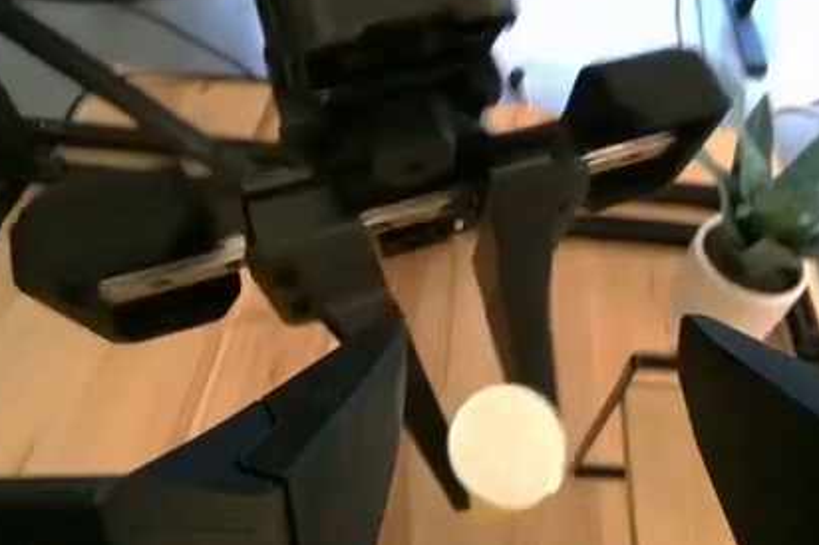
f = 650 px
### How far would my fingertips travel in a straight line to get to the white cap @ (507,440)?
42 millimetres from the fingertips.

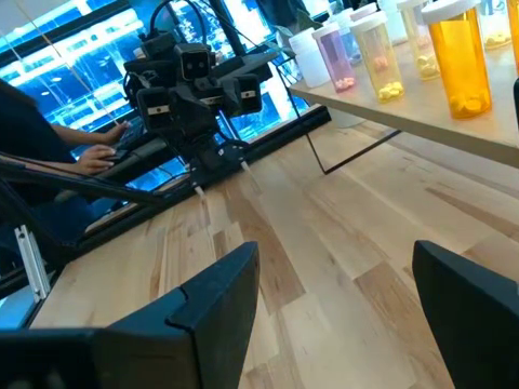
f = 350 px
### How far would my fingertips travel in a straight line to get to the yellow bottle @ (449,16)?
133 millimetres from the fingertips.

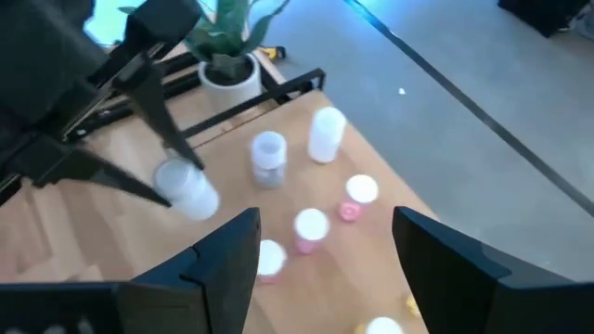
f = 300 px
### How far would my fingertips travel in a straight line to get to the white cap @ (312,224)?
135 millimetres from the fingertips.

